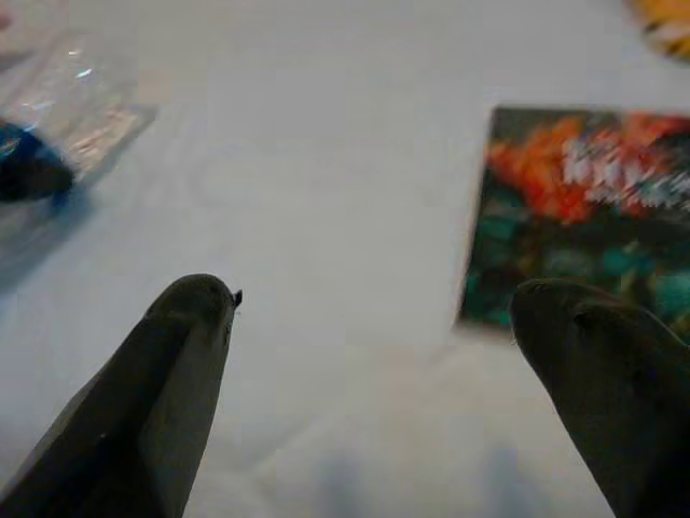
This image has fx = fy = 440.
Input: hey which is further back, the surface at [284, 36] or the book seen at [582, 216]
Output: the surface at [284, 36]
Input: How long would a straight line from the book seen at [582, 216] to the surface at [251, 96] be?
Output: about 29.3 cm
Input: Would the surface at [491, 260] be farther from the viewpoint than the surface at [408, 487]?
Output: yes
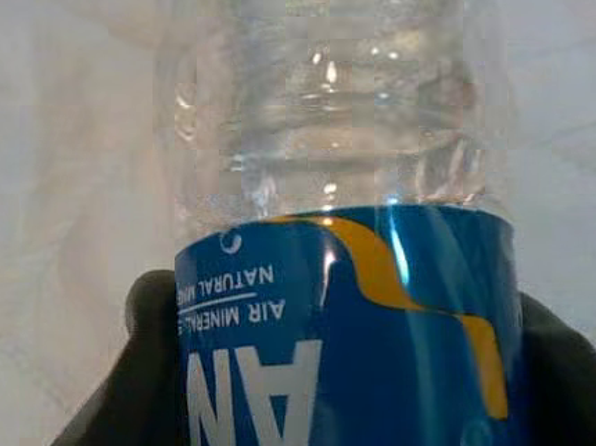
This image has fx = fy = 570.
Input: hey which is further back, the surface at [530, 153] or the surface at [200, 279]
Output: the surface at [530, 153]
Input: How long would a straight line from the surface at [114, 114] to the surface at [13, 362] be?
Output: about 6.6 cm
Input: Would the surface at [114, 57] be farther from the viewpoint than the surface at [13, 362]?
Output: yes
